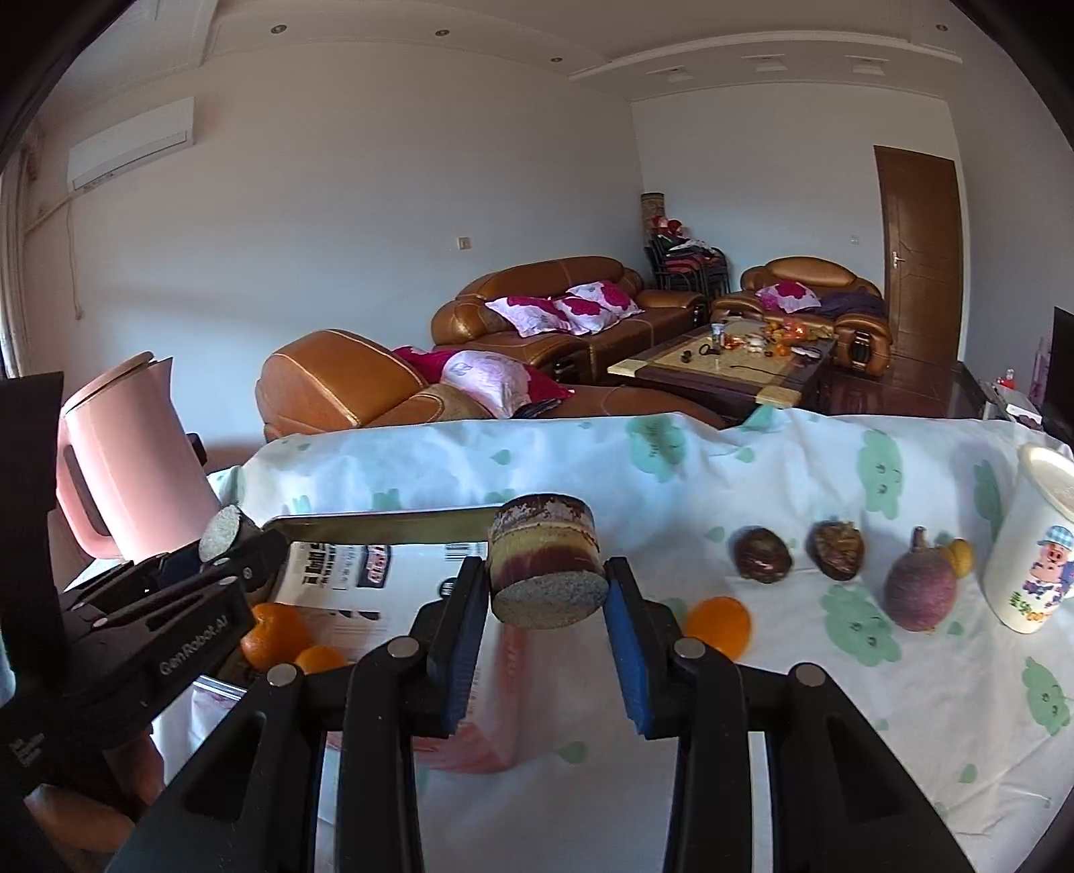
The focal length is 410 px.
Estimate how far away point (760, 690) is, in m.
0.07
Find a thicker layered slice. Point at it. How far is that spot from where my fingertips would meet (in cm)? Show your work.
Where the fingertips would meet: pixel (545, 576), depth: about 12.9 cm
Thicker layered slice: pixel (544, 571), depth: about 10.3 cm
Ahead = object depth - fingertip depth = 10.3 - 12.9 = -2.6 cm
Right of the fingertips: about 0.0 cm
Down from the fingertips: about -0.9 cm
Straight-line distance = sqrt(ahead^2 + right^2 + down^2) = sqrt((-2.6)^2 + 0.0^2 + (-0.9)^2) = 2.8 cm
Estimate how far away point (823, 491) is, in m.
0.23
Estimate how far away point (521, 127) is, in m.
2.57
